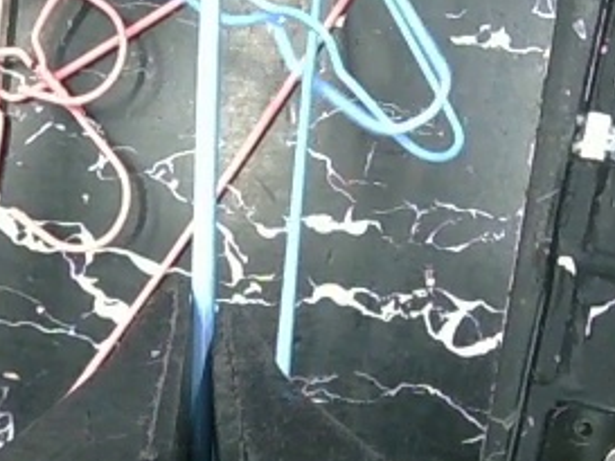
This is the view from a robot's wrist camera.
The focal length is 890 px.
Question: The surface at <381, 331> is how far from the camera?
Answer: Approximately 42.2 cm.

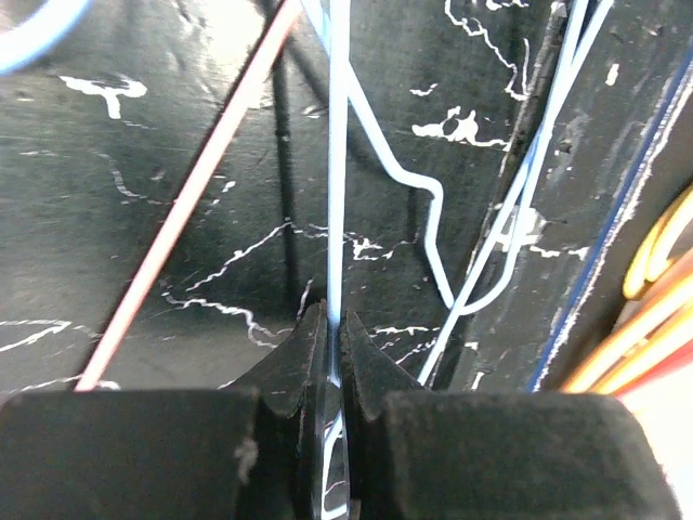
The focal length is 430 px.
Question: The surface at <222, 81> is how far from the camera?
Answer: Approximately 10.6 cm.

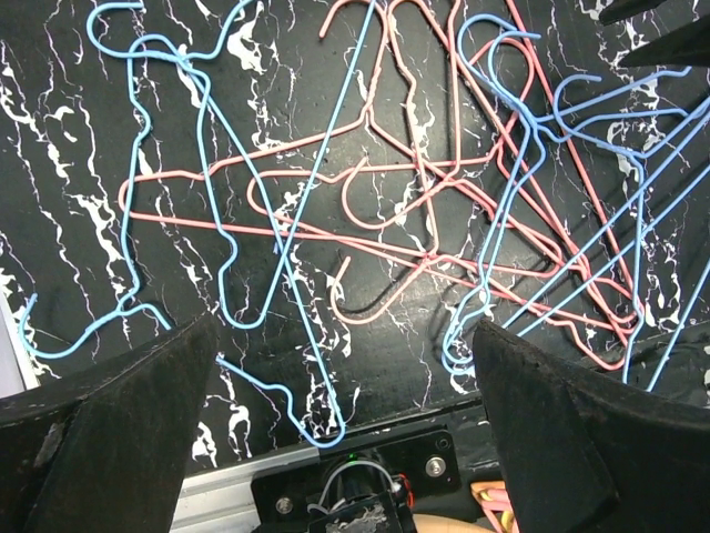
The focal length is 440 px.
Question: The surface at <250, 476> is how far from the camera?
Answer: Approximately 41.4 cm.

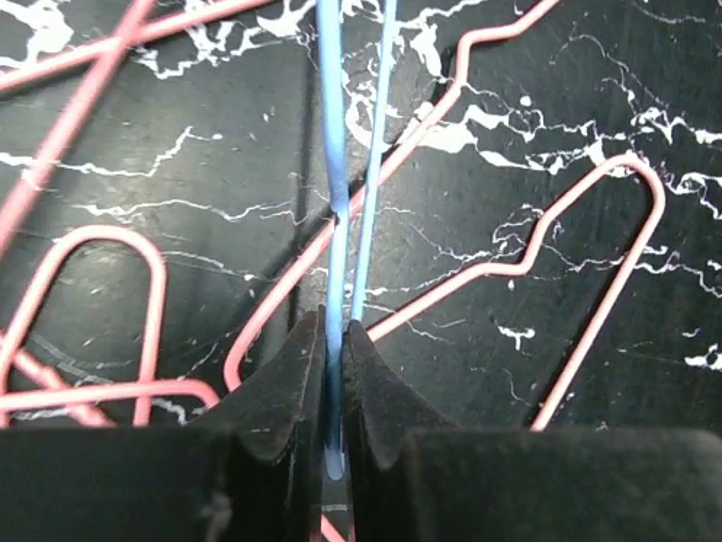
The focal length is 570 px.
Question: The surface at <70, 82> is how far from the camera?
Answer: Approximately 17.2 cm.

